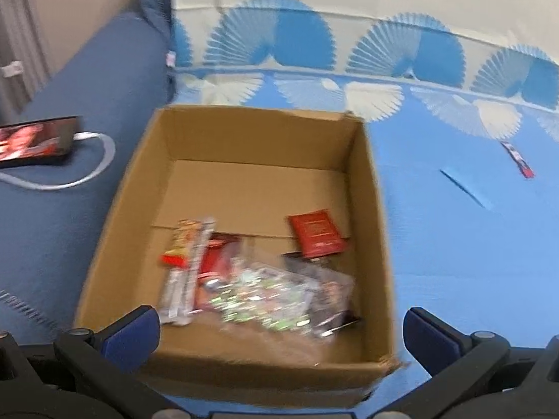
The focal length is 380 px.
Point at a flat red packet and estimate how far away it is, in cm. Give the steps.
Pixel: (317, 233)
Endpoints: (295, 238), (338, 230)
Span in pixels = √((338 − 295)² + (238 − 230)²) = 44 px
Physical span ≈ 5.6 cm
Distance = focal length × physical span ÷ span in pixels = 380 × 5.6 ÷ 44 = 48.4 cm
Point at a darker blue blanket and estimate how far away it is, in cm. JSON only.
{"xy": [41, 195], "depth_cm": 34.8}
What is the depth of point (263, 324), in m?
0.39
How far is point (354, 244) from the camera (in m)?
0.47
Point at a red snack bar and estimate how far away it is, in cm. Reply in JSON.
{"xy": [518, 159], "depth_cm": 63.8}
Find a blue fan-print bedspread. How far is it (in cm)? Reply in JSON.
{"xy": [521, 245], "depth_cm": 51.4}
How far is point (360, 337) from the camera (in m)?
0.39
